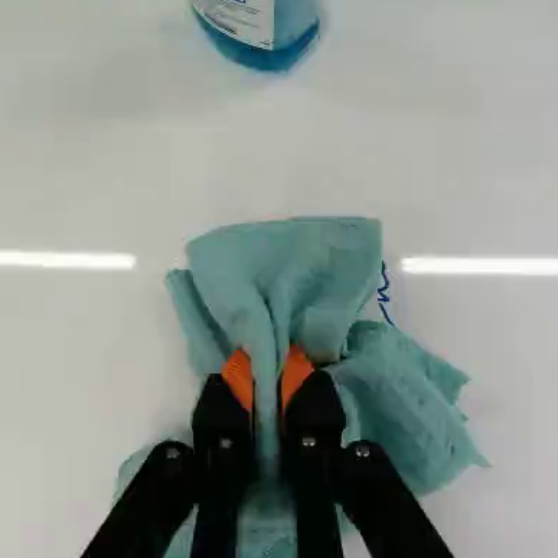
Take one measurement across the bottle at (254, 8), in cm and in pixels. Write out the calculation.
Actual size ≈ 9.5 cm
Edge pixels: (193, 8), (319, 8)
Size in pixels = 319 - 193 = 126 px
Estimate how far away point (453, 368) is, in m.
0.196
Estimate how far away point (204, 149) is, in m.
0.258
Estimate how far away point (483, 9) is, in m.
0.280
